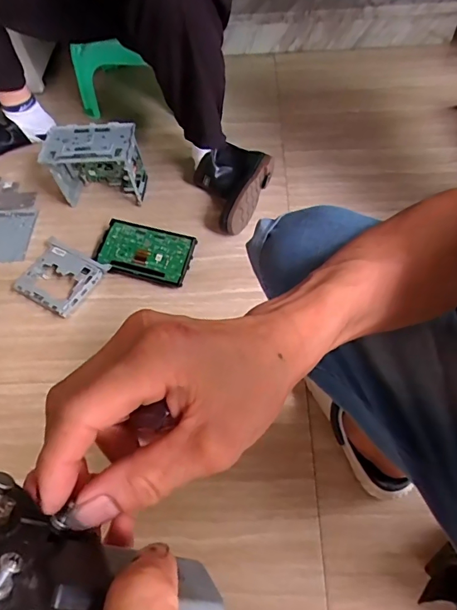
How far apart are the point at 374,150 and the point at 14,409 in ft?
3.275

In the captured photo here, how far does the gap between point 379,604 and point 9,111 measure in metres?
1.241

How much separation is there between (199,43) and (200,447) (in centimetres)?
69.1

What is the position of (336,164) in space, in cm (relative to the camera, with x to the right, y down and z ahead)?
(26.2, -34.0, 107.6)

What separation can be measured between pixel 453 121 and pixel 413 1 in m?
0.379

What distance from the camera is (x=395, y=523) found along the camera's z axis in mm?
683

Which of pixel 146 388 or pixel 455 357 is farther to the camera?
pixel 455 357

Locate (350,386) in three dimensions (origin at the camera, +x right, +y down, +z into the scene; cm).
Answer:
(11.3, 7.6, 41.1)

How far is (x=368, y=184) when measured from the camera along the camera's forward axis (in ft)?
3.356

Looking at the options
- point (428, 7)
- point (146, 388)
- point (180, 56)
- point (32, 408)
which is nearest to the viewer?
point (146, 388)

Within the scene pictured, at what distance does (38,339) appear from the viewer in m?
0.883

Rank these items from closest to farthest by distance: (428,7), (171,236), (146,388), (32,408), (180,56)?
(146,388) → (180,56) → (32,408) → (171,236) → (428,7)

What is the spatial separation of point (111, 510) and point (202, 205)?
91.0 centimetres

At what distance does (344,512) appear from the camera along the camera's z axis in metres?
0.697

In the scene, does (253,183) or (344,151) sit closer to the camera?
(253,183)

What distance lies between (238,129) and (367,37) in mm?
477

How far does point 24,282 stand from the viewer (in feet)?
3.057

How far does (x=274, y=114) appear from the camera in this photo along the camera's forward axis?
1.176m

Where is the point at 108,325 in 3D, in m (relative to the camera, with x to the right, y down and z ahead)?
(-0.240, 0.041, 0.892)

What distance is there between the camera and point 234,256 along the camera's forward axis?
96.9 centimetres

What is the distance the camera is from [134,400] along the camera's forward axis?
0.182 meters

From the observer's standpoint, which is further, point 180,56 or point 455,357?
point 180,56

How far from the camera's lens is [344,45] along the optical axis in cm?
125.6
